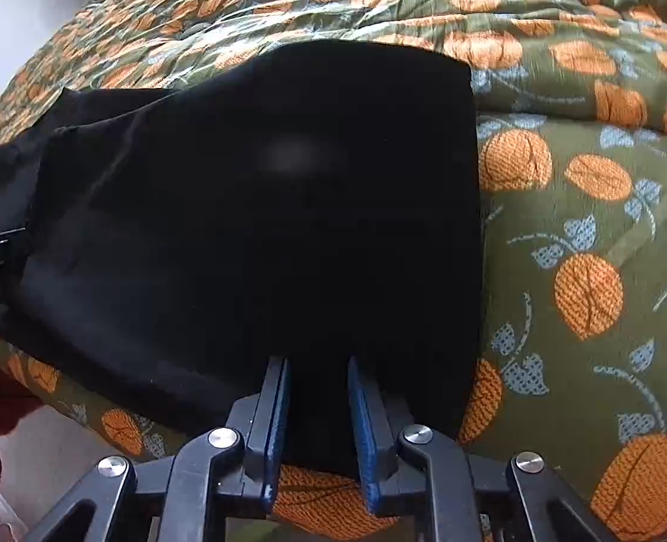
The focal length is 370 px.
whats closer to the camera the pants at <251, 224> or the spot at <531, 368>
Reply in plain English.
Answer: Closer: the spot at <531, 368>
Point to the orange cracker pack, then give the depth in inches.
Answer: I don't see the orange cracker pack anywhere in the frame.
